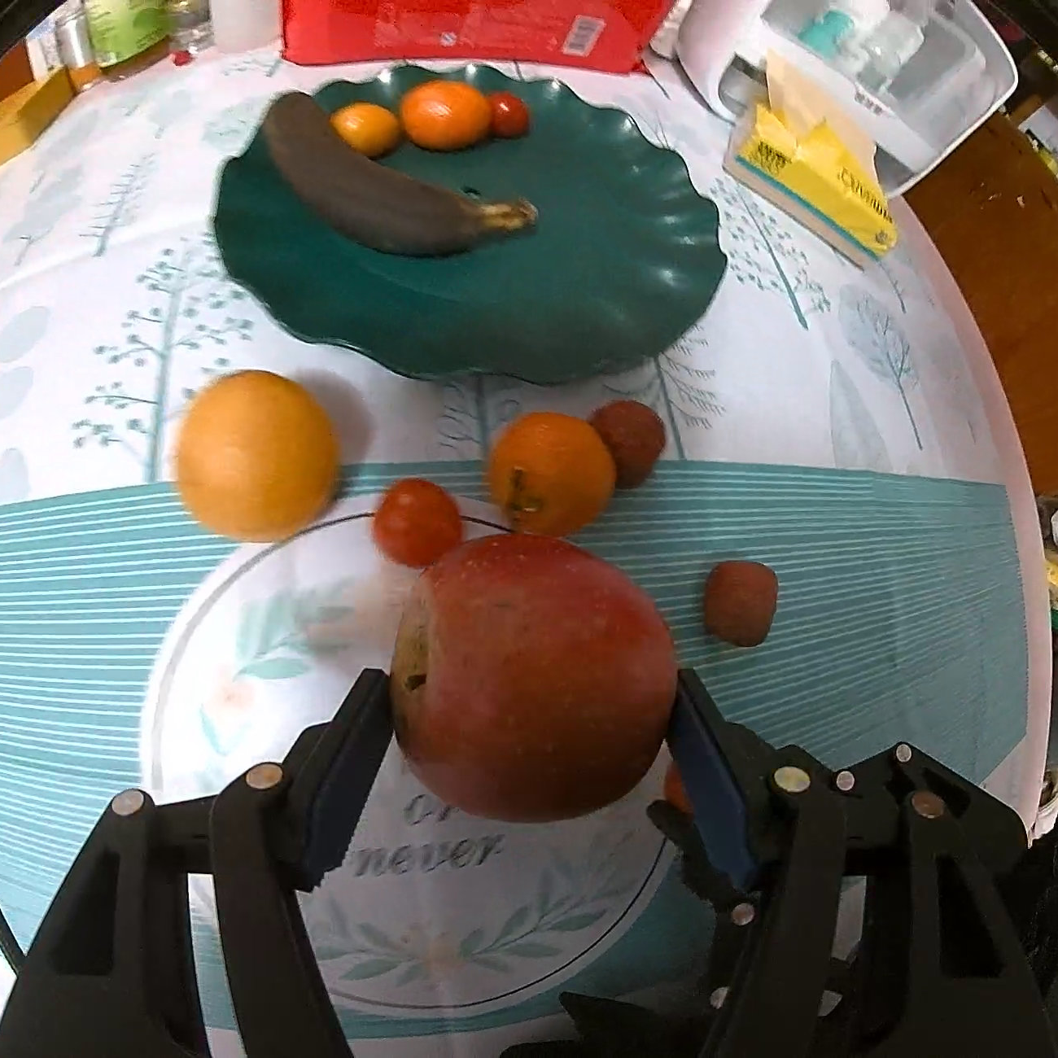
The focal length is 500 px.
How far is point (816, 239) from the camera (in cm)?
26.9
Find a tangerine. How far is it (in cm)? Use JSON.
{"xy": [548, 465], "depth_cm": 14.4}
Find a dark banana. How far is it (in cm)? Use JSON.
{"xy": [372, 203], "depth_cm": 15.5}
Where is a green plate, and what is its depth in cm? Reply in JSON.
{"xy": [621, 262], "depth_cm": 20.5}
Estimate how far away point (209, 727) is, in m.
0.138
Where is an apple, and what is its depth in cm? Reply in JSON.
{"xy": [535, 666], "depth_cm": 8.4}
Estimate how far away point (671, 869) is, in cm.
16.6
